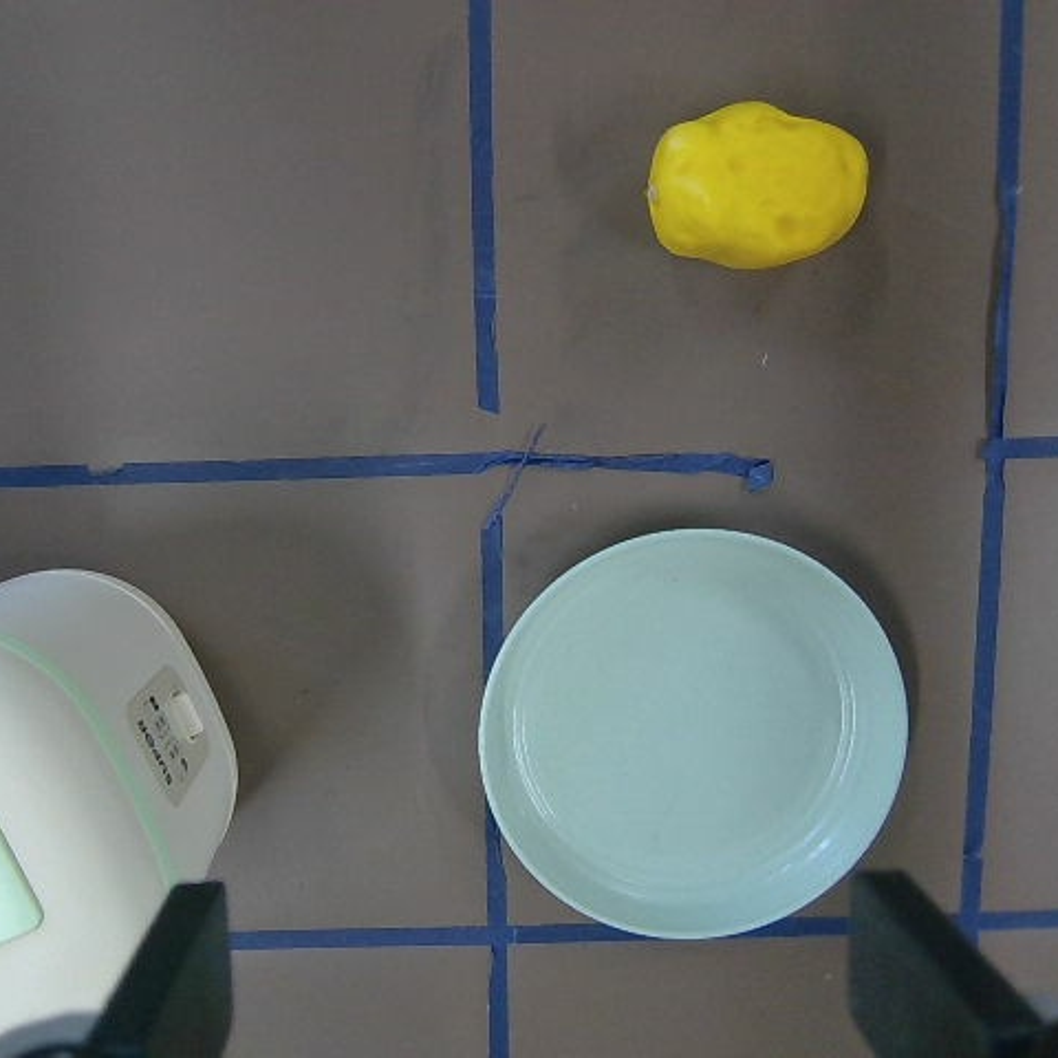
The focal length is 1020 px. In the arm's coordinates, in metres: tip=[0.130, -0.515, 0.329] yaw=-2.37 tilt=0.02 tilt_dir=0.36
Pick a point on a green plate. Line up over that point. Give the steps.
Green plate: at (695, 710)
Going straight down, the gripper lands at: (494, 589)
Error right in the image ≈ 0.096 m
Error up in the image ≈ -0.059 m
Image right, in the arm's axes = (cos(yaw), sin(yaw)) = (cos(-2.37), sin(-2.37)) = (-0.717, -0.697)
Image up, in the arm's axes = (-sin(yaw), cos(yaw)) = (0.697, -0.717)
Move = error right · image right + error up · image up = 0.096 · (-0.717, -0.697) + (-0.059) · (0.697, -0.717) = (-0.110, -0.025) m
Target = tip + move = (0.130, -0.515) + (-0.110, -0.025) = (0.020, -0.540) m
Distance to move = √((-0.110)² + (-0.025)²) = 0.113 m
Already lined up (within 0.02 m)? 0.113 ≥ 0.02, so no
